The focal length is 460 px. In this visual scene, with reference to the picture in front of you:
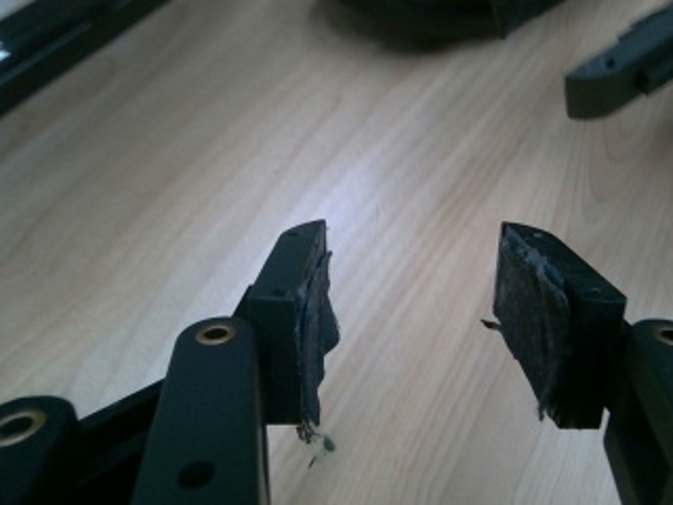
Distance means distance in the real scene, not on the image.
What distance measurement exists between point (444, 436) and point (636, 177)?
0.165m

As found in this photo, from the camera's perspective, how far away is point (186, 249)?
17.5 centimetres

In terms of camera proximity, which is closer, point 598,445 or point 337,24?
point 598,445

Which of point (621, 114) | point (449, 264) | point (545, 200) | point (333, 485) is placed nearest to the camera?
point (333, 485)

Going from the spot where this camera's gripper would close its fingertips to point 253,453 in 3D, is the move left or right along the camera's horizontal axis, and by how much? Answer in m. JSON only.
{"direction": "left", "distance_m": 0.027}

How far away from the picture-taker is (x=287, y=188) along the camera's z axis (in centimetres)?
19.2

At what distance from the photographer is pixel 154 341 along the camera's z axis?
15.9cm

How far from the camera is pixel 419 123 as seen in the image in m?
0.217

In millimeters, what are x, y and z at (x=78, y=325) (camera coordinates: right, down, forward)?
(-86, 24, 158)

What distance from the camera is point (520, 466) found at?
0.499 feet

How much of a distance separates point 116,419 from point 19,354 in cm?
10.6

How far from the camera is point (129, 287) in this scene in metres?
0.166

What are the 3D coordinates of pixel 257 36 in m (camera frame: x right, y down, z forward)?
(-0.039, -0.107, 0.230)

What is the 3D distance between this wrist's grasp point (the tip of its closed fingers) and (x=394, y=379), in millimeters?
67

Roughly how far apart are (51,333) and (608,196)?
23.7 cm

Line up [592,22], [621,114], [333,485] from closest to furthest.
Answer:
[333,485], [621,114], [592,22]

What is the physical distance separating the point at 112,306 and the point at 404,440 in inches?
4.33

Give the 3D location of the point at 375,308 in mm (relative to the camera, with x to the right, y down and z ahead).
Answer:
(15, 21, 172)

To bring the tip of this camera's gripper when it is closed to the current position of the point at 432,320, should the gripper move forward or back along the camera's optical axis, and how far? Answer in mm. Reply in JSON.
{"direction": "forward", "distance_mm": 62}

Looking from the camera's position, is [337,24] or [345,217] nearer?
[345,217]

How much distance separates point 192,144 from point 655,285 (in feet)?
0.688

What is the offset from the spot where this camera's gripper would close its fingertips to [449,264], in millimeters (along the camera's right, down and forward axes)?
(28, 3, 74)

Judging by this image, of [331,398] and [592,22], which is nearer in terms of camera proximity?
[331,398]

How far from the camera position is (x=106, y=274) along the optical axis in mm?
167

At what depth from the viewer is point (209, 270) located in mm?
172

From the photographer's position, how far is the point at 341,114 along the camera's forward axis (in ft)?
0.700
